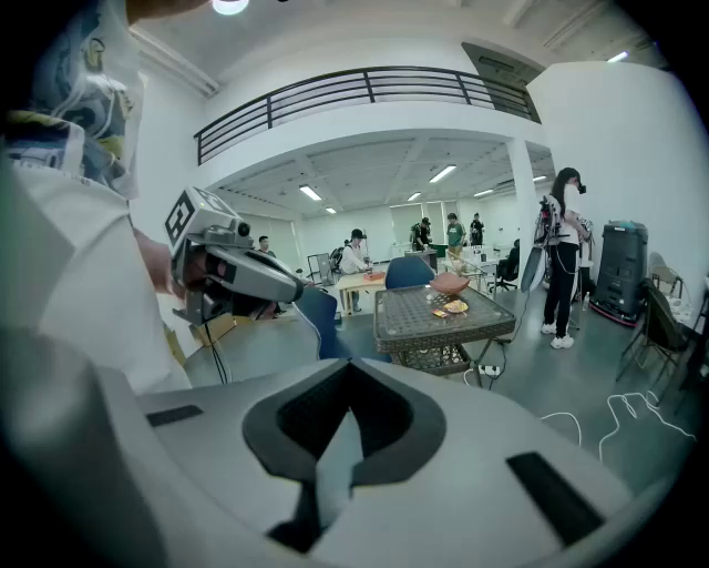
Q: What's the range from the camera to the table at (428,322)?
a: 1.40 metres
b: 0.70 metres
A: b
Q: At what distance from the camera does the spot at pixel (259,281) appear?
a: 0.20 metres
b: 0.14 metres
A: b
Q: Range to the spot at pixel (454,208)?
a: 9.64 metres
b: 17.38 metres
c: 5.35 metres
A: c
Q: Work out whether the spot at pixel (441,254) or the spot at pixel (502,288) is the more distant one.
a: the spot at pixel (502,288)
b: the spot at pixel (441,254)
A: b
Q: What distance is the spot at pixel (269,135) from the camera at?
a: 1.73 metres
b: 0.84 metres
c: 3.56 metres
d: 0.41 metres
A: a
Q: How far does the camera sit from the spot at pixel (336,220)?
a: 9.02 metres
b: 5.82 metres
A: b
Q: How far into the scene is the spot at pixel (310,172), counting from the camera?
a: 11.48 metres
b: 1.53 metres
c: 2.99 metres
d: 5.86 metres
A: c
